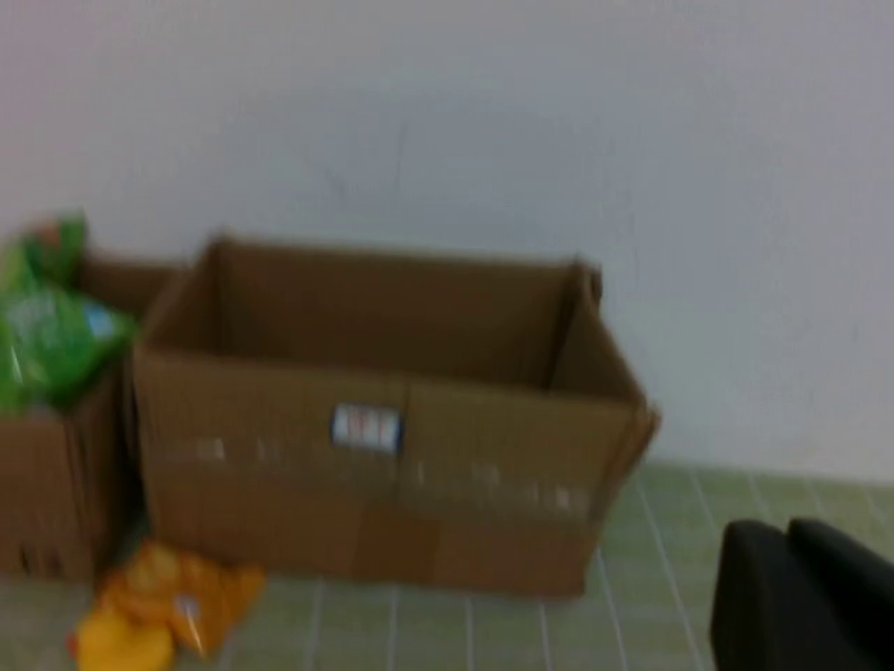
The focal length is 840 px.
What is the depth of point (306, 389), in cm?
45.8
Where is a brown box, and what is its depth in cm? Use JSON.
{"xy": [281, 304], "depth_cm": 63.8}
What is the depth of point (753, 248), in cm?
62.3
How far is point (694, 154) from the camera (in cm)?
58.7
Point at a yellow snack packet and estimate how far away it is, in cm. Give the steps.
Location: (172, 587)
Edges: (130, 560), (240, 618)
Size in pixels = √((240 - 130)² + (618 - 560)²) = 124 px
Physical size ≈ 7.6 cm
Depth = focal length × physical size / size in pixels = 840 × 7.6 / 124 = 51.5 cm
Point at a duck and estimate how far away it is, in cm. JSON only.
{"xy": [106, 642], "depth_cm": 47.0}
